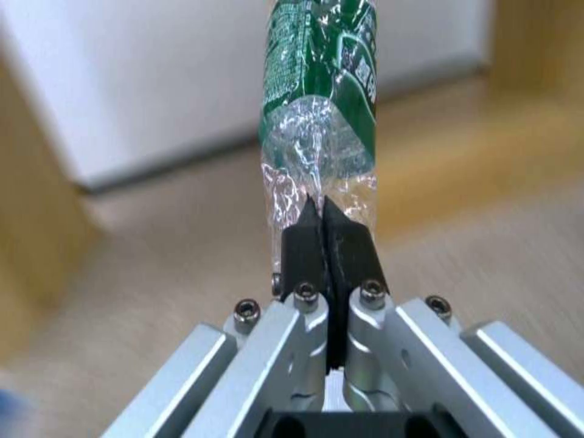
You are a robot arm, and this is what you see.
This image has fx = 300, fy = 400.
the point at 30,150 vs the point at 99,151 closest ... the point at 30,150
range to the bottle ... 13.8 cm
